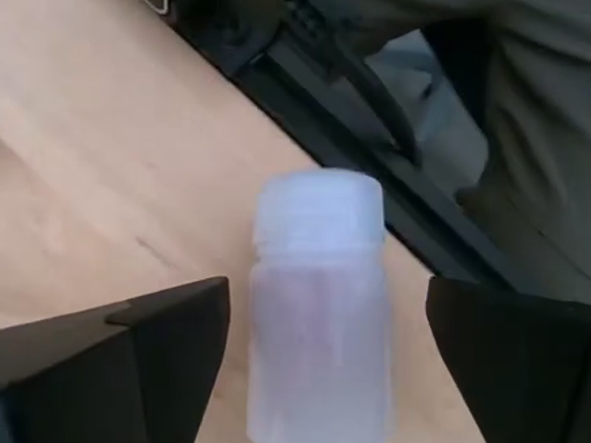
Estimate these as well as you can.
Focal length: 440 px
At which pixel can you see the white cap, and how far away, in centimetres? -> column 321, row 212, 9.2 centimetres
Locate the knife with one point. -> There isn't a knife in this view.
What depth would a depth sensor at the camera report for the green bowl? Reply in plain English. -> The camera can't see the green bowl from here.
